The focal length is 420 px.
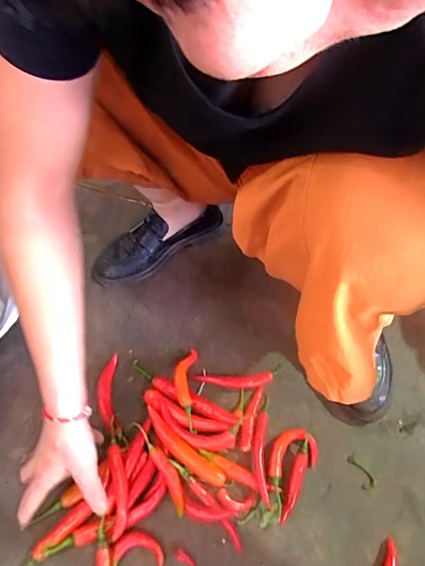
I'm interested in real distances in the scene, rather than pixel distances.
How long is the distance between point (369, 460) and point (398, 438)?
5.4cm

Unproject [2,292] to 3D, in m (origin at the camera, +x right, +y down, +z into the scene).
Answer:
(-0.263, 0.012, 0.527)

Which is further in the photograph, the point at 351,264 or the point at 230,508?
the point at 230,508

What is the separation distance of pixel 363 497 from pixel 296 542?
0.101 metres

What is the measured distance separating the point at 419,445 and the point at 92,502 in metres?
0.417

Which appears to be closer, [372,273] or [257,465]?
[372,273]

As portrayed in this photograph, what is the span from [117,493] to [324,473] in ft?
0.839

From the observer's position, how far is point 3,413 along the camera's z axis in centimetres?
57.5

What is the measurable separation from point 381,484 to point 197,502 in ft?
0.757

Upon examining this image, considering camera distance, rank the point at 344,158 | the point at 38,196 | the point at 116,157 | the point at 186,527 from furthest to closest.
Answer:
1. the point at 186,527
2. the point at 116,157
3. the point at 38,196
4. the point at 344,158

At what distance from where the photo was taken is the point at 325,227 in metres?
0.240

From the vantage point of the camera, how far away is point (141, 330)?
64.8 cm

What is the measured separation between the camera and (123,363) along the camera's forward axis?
613 mm

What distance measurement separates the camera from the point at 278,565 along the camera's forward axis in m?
0.477

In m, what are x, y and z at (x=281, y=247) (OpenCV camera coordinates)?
(0.049, -0.025, 0.301)

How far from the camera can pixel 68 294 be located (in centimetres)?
41.2

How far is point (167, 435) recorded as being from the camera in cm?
53.5

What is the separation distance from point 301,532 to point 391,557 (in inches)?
3.90

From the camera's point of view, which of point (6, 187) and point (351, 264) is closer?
point (351, 264)

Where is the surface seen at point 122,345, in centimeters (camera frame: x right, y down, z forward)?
(-13.5, 9.3, 62.9)

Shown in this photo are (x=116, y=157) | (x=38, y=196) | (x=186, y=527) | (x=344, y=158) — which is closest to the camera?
(x=344, y=158)

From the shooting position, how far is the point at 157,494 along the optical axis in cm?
50.7

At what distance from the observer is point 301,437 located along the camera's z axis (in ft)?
1.775
